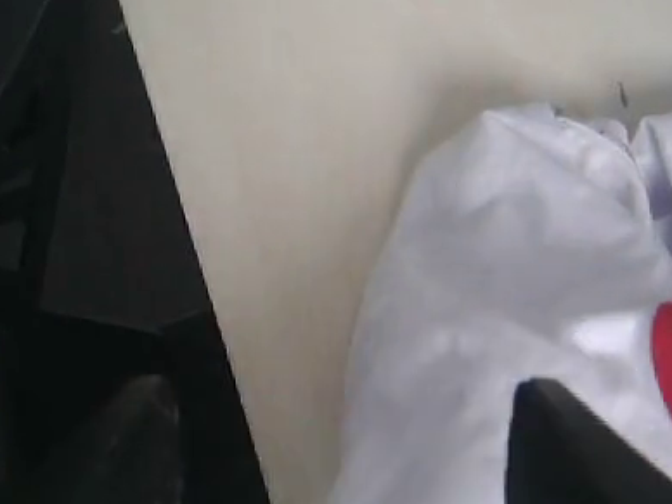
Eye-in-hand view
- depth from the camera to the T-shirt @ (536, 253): 32.9 cm.
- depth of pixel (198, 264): 41.1 cm.
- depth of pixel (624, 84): 40.9 cm.
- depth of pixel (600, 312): 30.6 cm.
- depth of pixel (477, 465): 26.3 cm.
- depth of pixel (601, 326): 30.2 cm.
